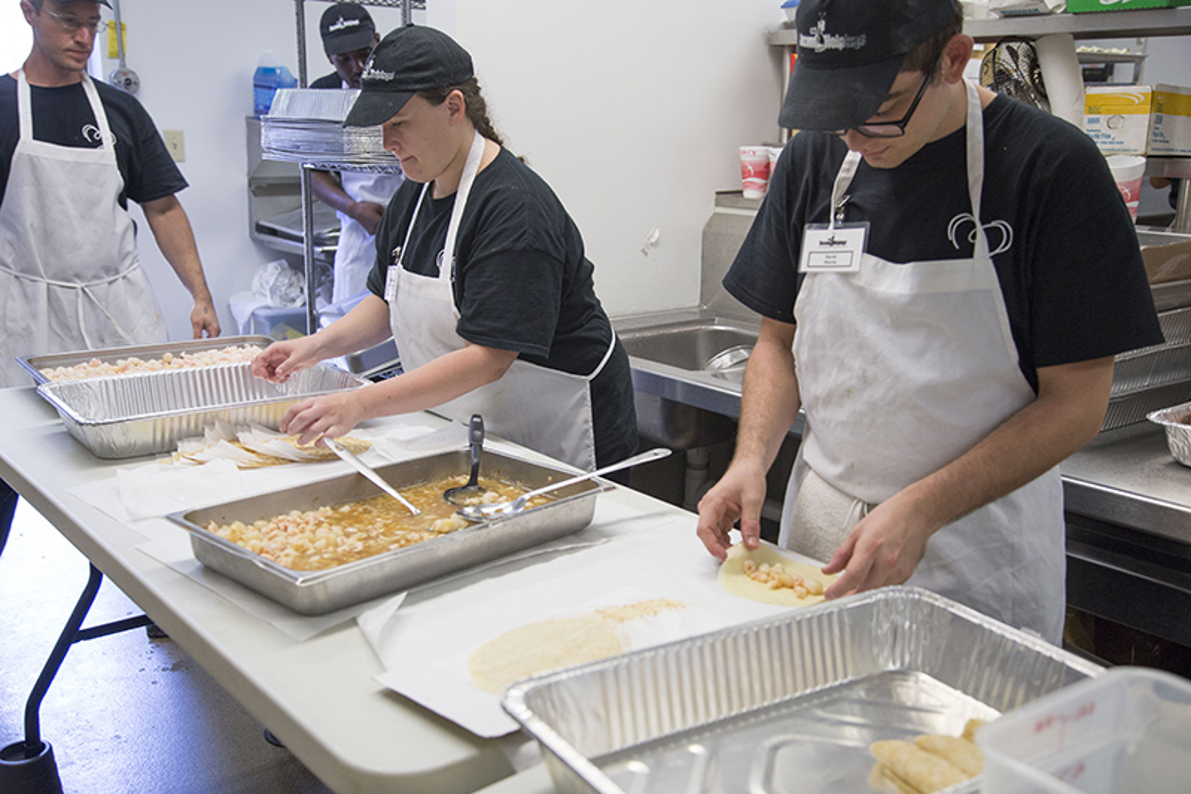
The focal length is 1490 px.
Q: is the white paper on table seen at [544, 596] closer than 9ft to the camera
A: Yes.
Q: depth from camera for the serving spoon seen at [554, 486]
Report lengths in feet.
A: 6.2ft.
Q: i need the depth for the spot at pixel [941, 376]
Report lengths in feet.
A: 5.9ft.
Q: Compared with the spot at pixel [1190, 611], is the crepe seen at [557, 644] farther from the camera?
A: No.
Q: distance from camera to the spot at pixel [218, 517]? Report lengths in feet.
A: 5.9ft.
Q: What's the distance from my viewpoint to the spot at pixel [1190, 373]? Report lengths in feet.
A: 8.1ft.
